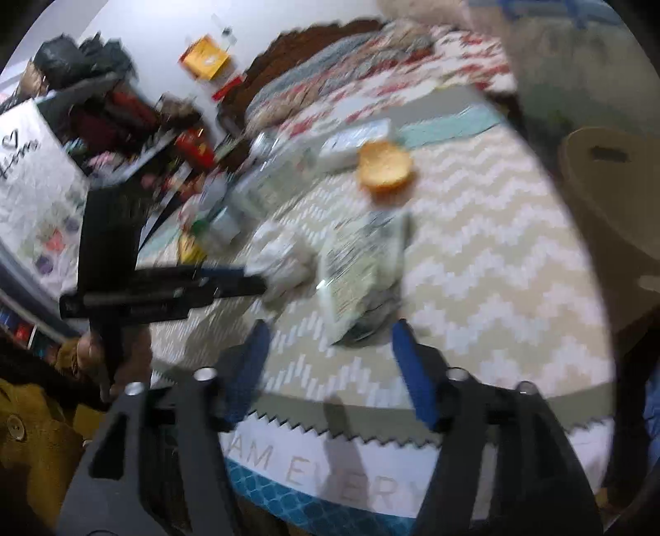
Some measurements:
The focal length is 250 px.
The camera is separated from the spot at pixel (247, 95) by 73.3 in.
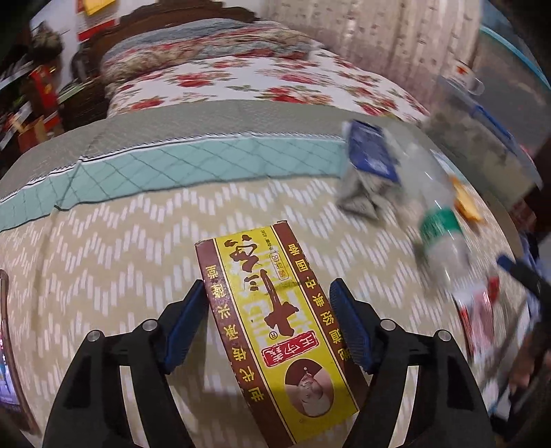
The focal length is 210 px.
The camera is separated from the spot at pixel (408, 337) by 2.5 in.
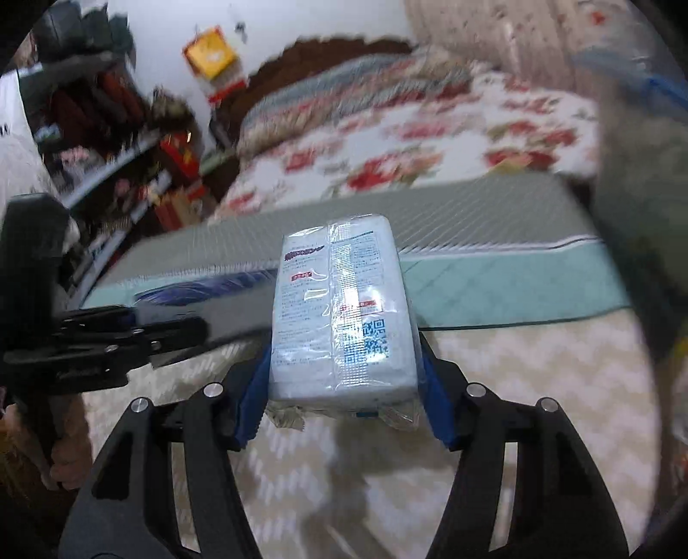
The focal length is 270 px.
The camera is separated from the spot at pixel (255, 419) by 2.9 in.
